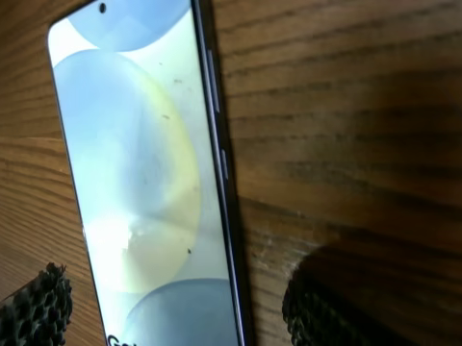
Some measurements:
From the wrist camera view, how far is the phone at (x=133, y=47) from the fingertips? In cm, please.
About 8.2 cm.
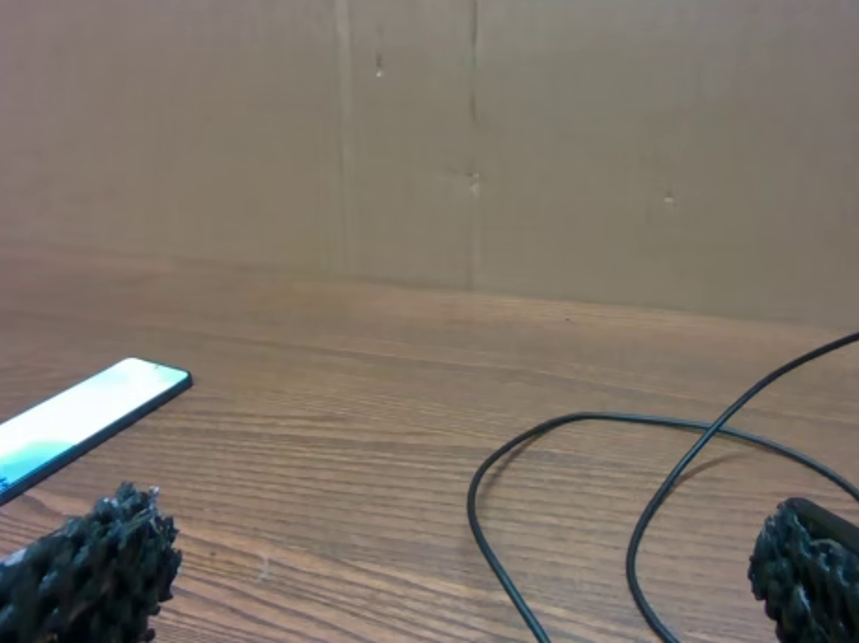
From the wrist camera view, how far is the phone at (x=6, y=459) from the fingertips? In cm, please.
About 42.4 cm.
